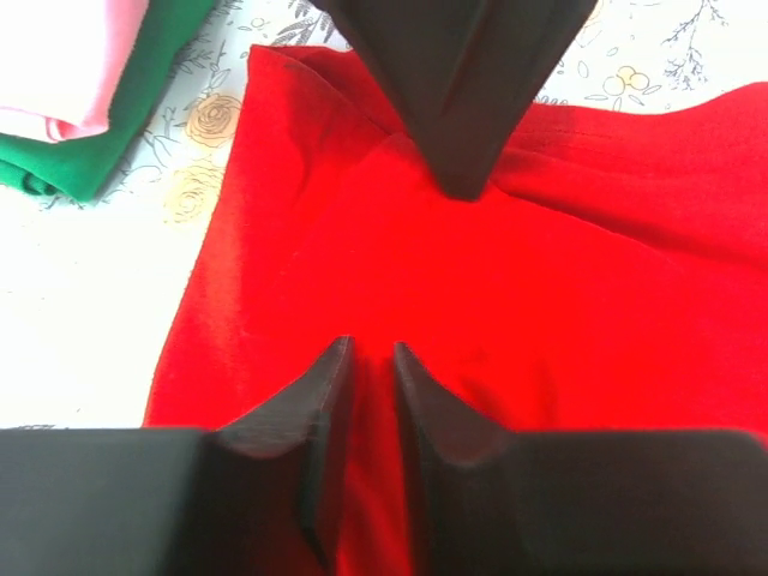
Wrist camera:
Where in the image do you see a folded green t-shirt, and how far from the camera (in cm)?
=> (72, 168), 18.2 cm
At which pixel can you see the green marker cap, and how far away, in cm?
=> Not in the image
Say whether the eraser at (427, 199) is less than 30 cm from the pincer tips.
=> Not in the image
